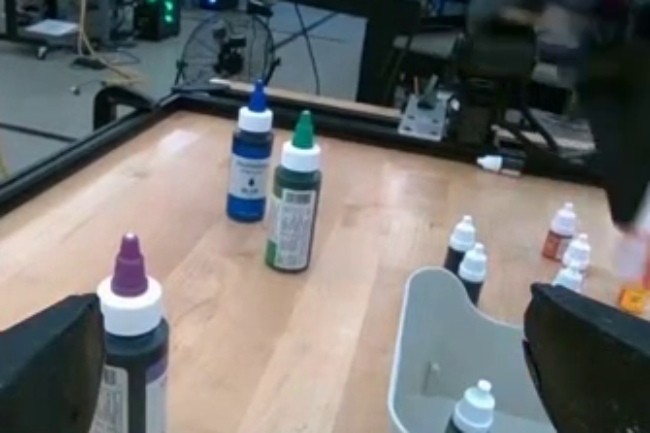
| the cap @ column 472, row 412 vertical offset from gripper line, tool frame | Down by 127 millimetres. |
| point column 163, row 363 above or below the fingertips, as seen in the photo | Below. |
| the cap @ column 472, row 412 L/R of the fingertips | Right. |
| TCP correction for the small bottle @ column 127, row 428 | Left by 63 millimetres / down by 127 millimetres. |
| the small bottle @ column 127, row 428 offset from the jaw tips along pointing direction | 117 millimetres. |
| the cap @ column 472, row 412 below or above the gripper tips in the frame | Below. |
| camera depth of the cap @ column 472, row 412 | 273 millimetres. |
